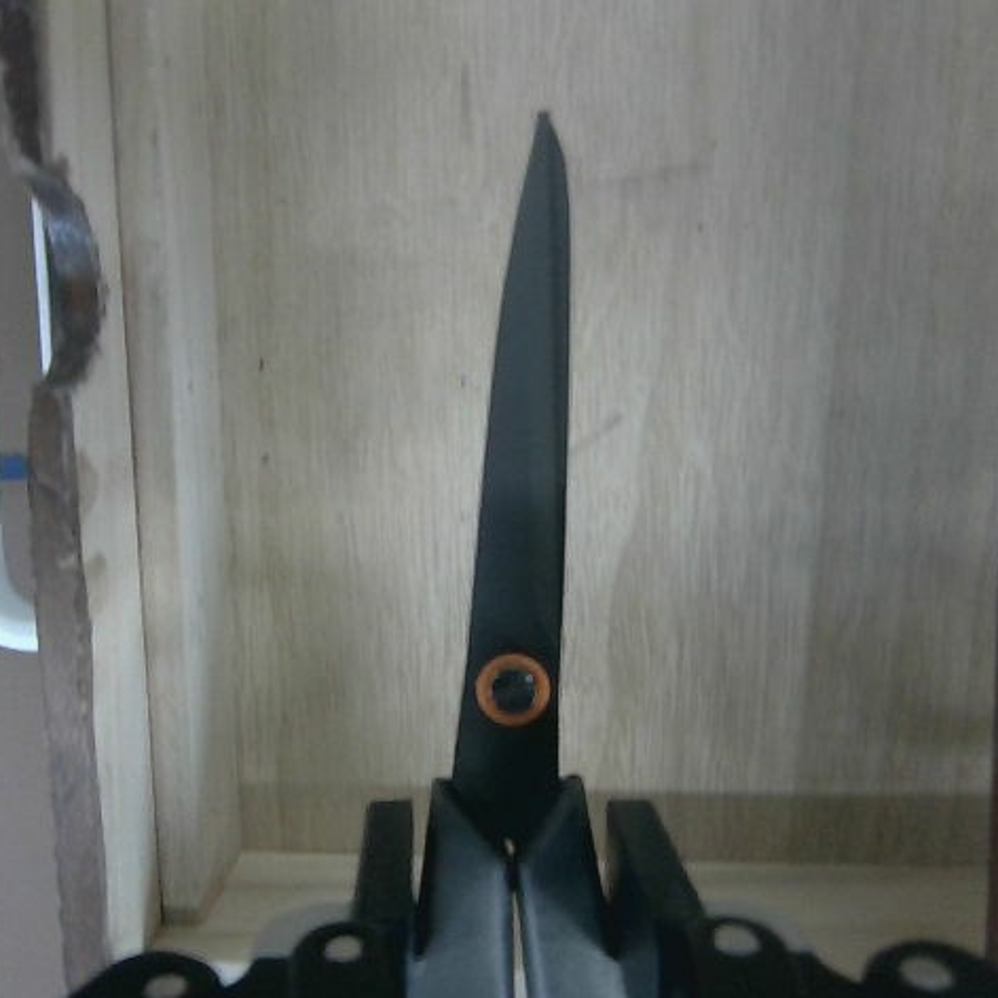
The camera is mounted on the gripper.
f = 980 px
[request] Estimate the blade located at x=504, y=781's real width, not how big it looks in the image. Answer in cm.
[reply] about 1.2 cm
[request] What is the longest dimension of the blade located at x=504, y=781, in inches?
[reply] about 3.8 in
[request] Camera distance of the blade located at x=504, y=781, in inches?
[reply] about 5.6 in
